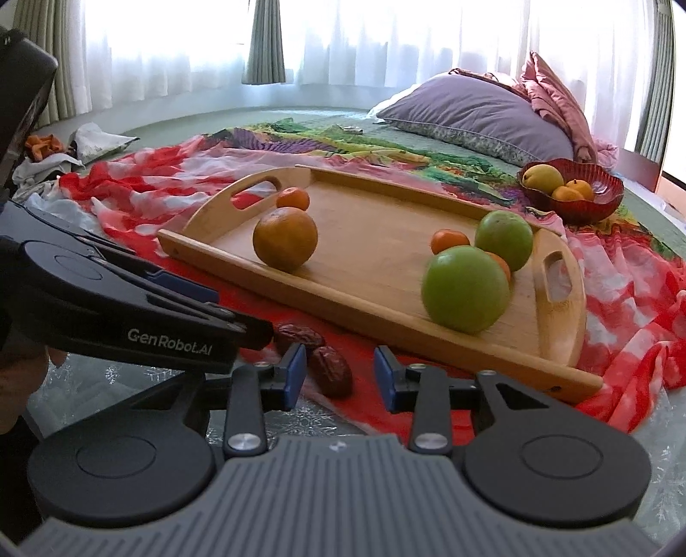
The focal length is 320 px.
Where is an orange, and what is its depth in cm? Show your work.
Pixel: (284, 236)
Opposite edges: (262, 261), (308, 215)
Apparent size = √((308 − 262)² + (261 − 215)²) = 65 px
True size ≈ 5.0 cm
Distance from the camera = focal length × true size ÷ apparent size = 320 × 5.0 ÷ 65 = 24.6 cm
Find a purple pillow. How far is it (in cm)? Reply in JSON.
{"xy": [470, 113], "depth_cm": 84.0}
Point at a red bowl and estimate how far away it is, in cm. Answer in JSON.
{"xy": [608, 188], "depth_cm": 42.0}
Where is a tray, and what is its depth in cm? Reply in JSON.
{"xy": [360, 281], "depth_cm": 25.8}
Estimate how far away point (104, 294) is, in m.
0.071
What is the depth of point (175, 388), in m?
0.077
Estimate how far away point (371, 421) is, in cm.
15.8
